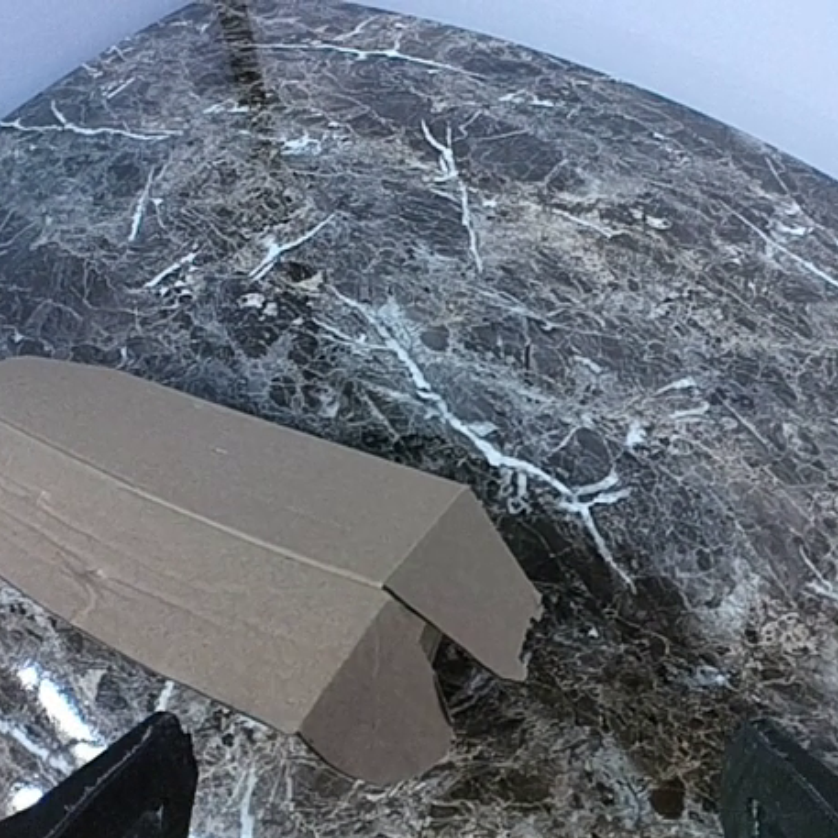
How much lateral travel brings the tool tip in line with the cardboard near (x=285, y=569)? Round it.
About 4 centimeters left.
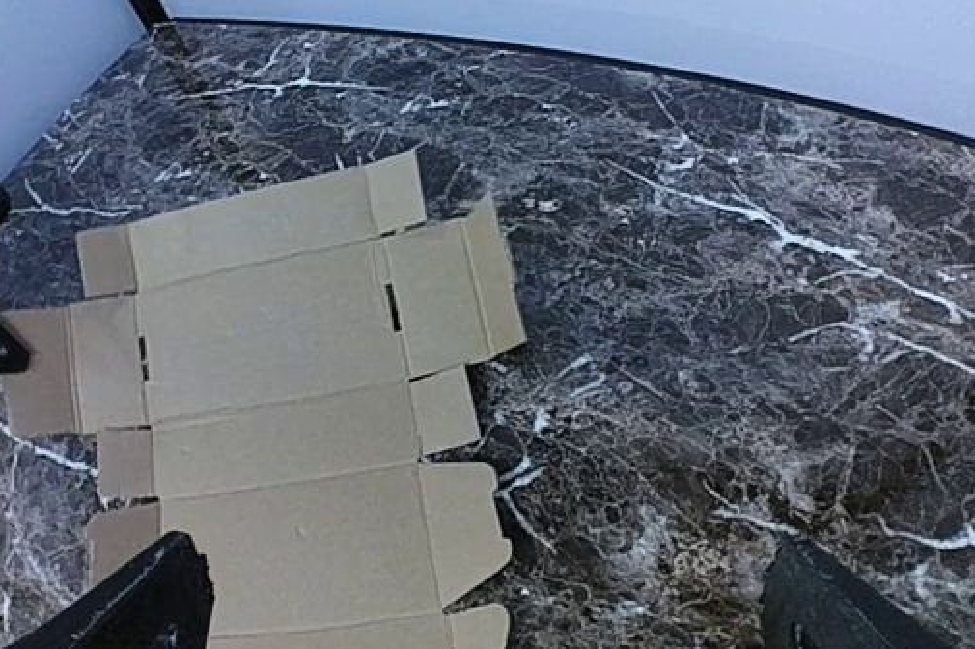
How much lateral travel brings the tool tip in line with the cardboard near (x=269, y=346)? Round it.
About 15 centimeters left.
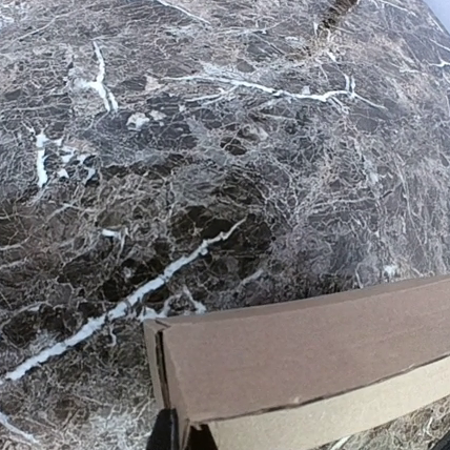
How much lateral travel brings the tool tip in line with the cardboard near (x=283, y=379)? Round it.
About 3 centimeters right.
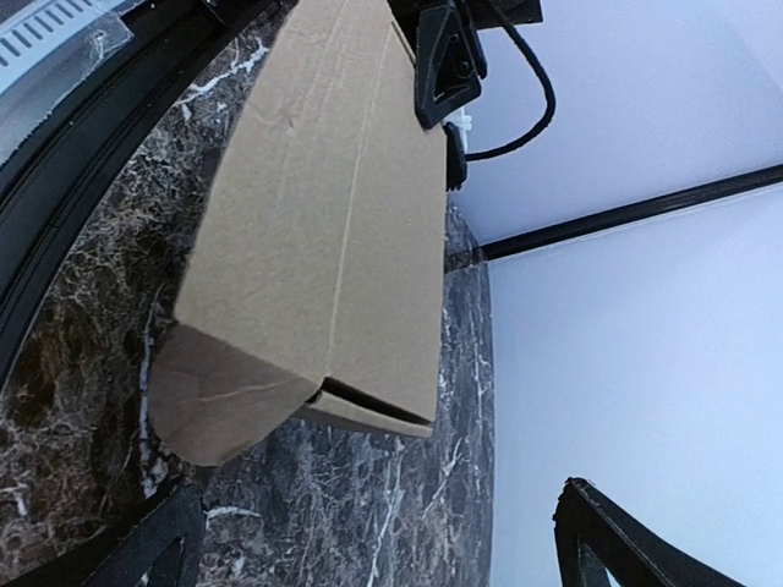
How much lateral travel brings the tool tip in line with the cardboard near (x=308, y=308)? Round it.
About 2 centimeters left.
